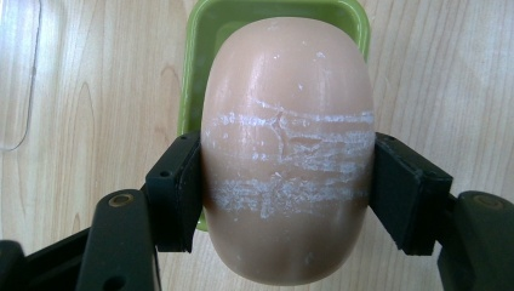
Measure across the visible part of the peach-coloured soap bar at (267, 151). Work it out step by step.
True size: about 5.5 cm
Opposite edges: (201, 151), (372, 151)
Size in pixels = 372 - 201 = 171 px
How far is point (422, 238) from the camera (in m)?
0.072
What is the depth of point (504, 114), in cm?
14.6
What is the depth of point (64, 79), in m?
0.188
